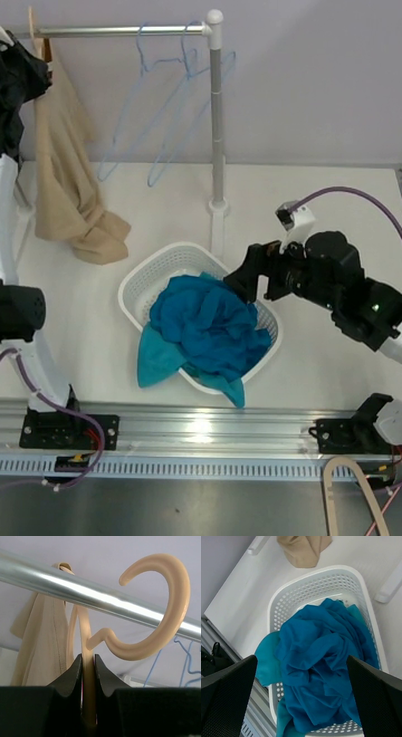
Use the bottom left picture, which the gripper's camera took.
- Please report the distance between the lens and the point at (148, 683). (Unit: m)
- Approximately 0.773m.
- The point at (86, 705) is how far from the point at (19, 558)? (Unit: m)
- Approximately 0.104m.
- What's the length of the vector from the point at (148, 683) to the point at (8, 641)? (Unit: m)
- Approximately 0.622m.
- Along the camera's viewing axis, how much farther is the point at (103, 543) than the point at (19, 558)? (Unit: m)
- Approximately 0.198m.
